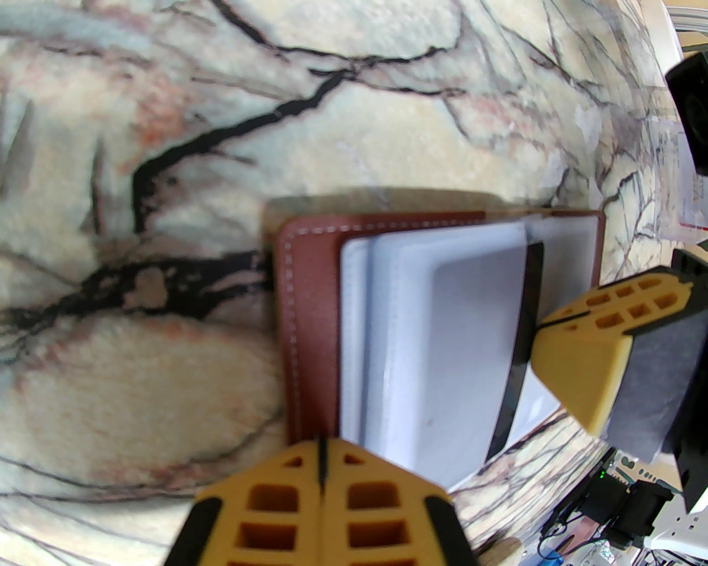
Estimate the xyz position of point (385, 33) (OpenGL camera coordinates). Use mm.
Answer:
(16, 59, -76)

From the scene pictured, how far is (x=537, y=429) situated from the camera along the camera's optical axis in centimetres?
16.1

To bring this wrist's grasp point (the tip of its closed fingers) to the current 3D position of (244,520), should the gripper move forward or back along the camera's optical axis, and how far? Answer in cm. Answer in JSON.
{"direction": "back", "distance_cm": 3.7}

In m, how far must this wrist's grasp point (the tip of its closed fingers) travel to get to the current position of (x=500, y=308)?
0.066

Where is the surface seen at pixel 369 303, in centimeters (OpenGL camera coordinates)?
(1.0, -0.7, -7.9)

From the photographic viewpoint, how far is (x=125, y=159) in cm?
6.1

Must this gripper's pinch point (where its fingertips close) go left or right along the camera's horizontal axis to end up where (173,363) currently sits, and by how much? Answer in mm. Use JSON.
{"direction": "left", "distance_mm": 27}

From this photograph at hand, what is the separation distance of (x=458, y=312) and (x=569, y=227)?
67mm

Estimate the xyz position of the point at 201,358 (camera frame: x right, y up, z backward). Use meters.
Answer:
(-0.026, -0.019, -0.076)

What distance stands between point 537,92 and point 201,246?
0.406ft

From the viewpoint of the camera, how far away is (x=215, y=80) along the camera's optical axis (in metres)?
0.064

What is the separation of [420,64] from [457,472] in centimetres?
12.7

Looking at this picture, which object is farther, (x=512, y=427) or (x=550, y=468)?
(x=550, y=468)

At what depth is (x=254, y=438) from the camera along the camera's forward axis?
0.086 meters

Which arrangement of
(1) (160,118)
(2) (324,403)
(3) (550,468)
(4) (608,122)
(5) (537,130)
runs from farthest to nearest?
(3) (550,468), (4) (608,122), (5) (537,130), (2) (324,403), (1) (160,118)

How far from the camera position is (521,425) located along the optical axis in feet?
0.404

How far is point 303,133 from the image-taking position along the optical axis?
74 mm

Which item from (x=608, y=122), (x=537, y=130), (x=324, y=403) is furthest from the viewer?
(x=608, y=122)

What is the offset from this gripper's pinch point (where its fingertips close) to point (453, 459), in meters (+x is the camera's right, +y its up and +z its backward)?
(0.048, -0.015, -0.010)

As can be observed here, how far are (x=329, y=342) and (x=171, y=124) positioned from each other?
57 millimetres

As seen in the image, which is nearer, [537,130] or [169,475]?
[169,475]

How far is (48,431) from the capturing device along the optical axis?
6.2cm

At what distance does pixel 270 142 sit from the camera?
72 mm

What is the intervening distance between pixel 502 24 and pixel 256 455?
0.155 m

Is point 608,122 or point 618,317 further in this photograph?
point 608,122

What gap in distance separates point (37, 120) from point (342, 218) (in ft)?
0.223

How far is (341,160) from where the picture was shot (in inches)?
3.12
